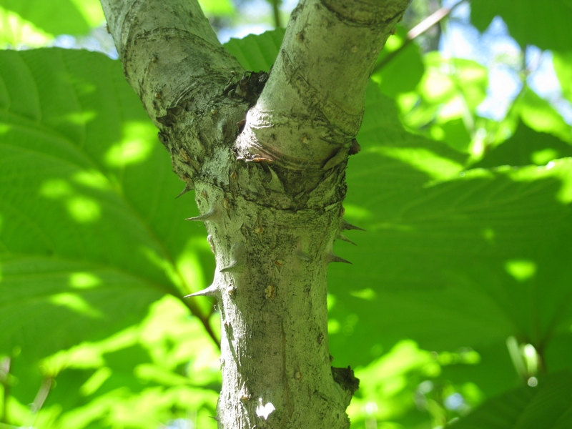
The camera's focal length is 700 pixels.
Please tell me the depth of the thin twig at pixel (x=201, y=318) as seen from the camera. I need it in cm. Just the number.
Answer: 23.8
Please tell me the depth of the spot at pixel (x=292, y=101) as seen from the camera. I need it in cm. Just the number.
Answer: 14.4
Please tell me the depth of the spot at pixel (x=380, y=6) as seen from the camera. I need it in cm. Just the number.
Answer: 13.3
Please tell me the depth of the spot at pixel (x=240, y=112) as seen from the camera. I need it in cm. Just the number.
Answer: 15.4
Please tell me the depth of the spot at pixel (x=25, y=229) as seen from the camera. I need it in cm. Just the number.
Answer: 23.6
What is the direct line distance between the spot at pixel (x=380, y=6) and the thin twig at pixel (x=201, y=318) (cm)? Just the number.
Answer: 13.7
